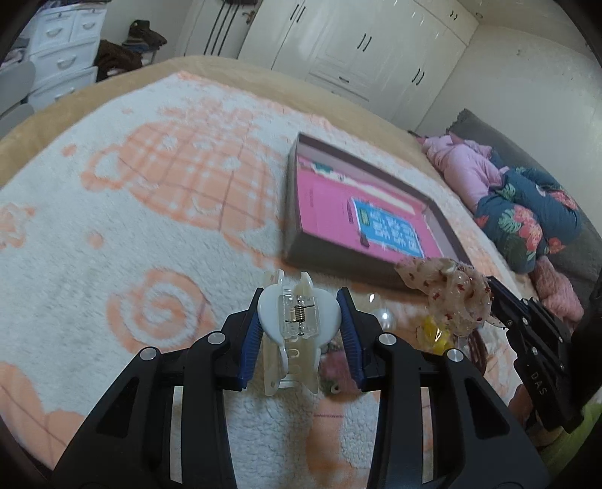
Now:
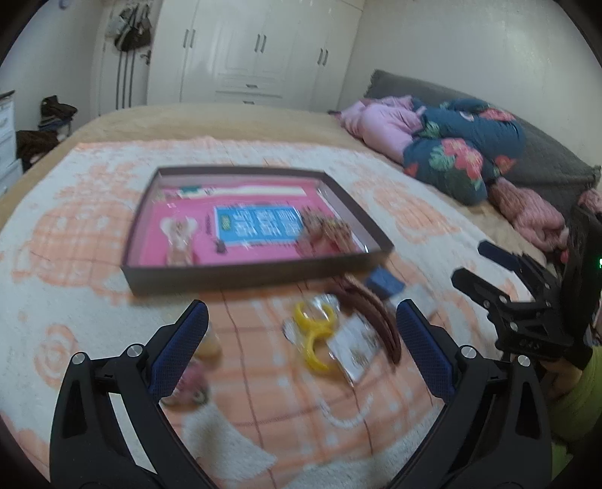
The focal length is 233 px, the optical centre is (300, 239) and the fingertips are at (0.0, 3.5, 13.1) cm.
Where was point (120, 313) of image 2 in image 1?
[271, 279]
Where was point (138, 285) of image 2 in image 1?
[299, 254]
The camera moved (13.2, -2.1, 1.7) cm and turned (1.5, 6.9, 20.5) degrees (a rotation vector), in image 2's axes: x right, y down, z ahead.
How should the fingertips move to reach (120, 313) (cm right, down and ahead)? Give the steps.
In image 1: (271, 279)
Lens distortion: too large to triangulate
Depth by eye: about 15.6 cm
Right of the camera: about -16.3 cm
Down from the camera: about 6.7 cm
Offset = (right, down, depth) - fingertips = (-16.3, 6.7, 15.6) - (0.0, 3.5, 13.1) = (-16.3, 3.2, 2.5) cm
Between the fingers? no
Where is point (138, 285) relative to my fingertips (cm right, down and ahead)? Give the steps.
In image 1: (299, 254)
Lens distortion: too large to triangulate
Depth by eye: about 17.2 cm
Right of the camera: about -14.9 cm
Down from the camera: about 4.2 cm
Offset = (right, down, depth) - fingertips = (-14.9, 4.2, 17.2) - (0.0, 3.5, 13.1) = (-14.9, 0.7, 4.1) cm
Between the fingers? no
